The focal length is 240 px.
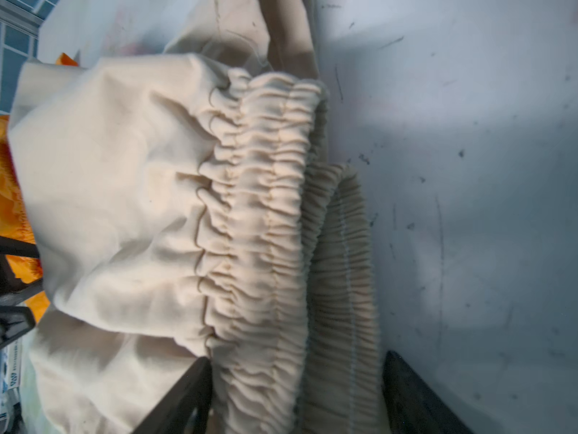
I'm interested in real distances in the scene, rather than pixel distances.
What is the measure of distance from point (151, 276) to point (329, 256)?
0.254 feet

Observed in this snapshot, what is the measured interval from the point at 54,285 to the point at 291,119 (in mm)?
208

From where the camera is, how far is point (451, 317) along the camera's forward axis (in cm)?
8.5

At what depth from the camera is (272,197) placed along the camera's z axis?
0.081 meters

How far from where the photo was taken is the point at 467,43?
3.45 inches

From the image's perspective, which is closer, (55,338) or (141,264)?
(141,264)

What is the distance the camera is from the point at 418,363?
0.089m

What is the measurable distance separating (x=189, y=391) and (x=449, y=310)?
90 millimetres

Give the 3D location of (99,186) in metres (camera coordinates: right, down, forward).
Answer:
(-0.106, -0.016, 0.140)

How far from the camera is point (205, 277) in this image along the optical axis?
0.302 ft

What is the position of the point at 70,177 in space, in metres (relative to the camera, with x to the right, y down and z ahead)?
(-0.130, -0.022, 0.149)

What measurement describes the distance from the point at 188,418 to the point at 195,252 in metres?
0.050

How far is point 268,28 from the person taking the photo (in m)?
0.117

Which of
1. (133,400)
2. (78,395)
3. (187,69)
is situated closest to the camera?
(187,69)

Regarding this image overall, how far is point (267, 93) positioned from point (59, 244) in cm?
18.6

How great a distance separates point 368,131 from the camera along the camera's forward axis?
106mm

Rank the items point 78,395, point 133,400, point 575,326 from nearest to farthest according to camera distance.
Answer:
point 575,326, point 133,400, point 78,395

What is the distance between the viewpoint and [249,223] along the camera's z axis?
8.3 centimetres

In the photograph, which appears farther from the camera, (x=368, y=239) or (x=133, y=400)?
(x=133, y=400)

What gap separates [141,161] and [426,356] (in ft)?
0.474

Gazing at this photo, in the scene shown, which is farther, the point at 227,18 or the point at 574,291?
the point at 227,18

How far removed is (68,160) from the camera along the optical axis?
14.4 cm

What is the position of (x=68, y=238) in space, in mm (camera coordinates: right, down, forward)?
(-150, 14, 168)
